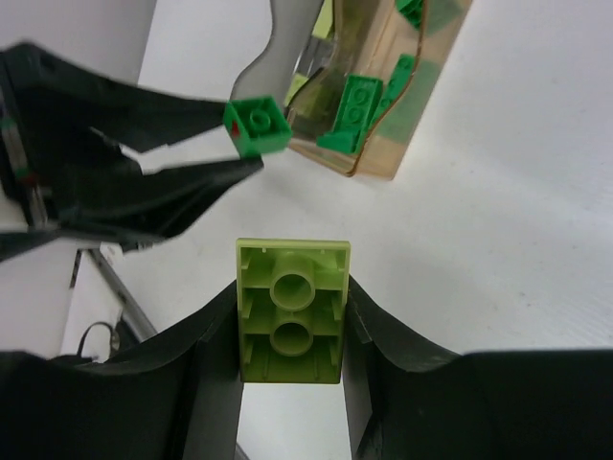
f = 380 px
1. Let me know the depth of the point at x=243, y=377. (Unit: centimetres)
Approximately 11.5 centimetres.
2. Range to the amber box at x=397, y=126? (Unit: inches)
Approximately 11.0 inches.
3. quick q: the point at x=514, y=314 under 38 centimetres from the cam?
Yes.
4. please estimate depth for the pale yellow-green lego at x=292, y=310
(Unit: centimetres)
Approximately 11.2 centimetres.
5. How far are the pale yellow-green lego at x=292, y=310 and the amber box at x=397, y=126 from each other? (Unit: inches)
Approximately 8.2 inches.
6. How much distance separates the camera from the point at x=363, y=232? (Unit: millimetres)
Approximately 334 millimetres.
